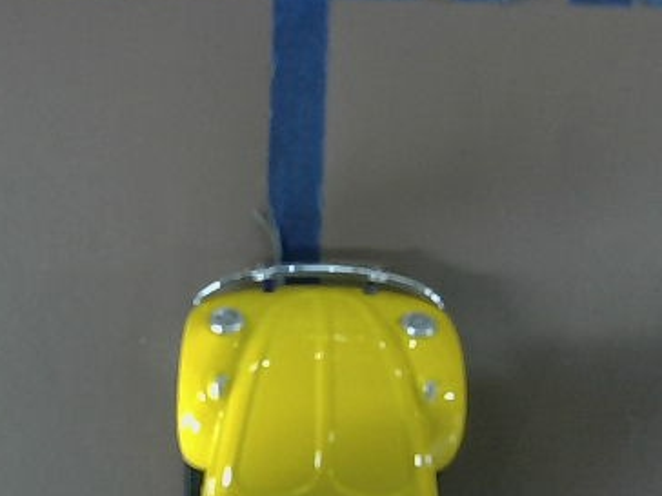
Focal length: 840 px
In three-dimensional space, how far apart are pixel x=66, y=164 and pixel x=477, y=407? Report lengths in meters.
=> ~0.089 meters
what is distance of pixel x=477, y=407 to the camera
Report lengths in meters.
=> ~0.162 meters
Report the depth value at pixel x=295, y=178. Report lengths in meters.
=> ~0.153 meters
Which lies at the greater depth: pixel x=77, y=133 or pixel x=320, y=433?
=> Pixel x=77, y=133
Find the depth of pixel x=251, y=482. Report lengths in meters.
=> ~0.120 meters
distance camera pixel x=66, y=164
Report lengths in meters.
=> ~0.148 meters
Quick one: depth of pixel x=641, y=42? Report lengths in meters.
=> ~0.156 meters
